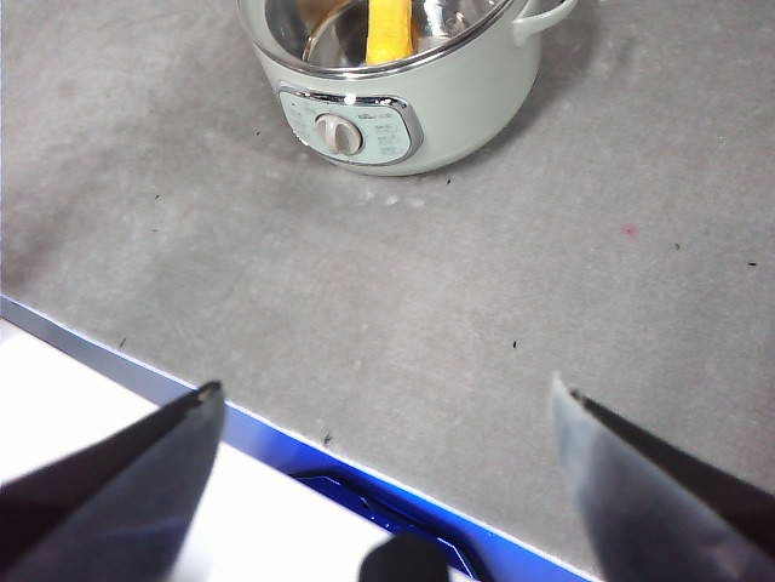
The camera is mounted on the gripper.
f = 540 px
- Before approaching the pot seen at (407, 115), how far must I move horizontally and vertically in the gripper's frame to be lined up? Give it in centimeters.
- To center the pot seen at (407, 115) on the tool axis, the gripper moves 0.9 cm to the right and 4.5 cm up.
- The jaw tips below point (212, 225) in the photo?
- Yes.
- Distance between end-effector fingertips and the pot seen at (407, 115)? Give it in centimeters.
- The gap from the gripper tips to the pot seen at (407, 115) is around 32.0 cm.
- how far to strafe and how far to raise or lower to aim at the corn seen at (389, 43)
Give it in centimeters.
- You point straight at the corn seen at (389, 43) after moving 0.6 cm to the left and 9.9 cm up.
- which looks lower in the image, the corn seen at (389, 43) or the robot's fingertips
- In the image, the robot's fingertips appear lower than the corn seen at (389, 43).
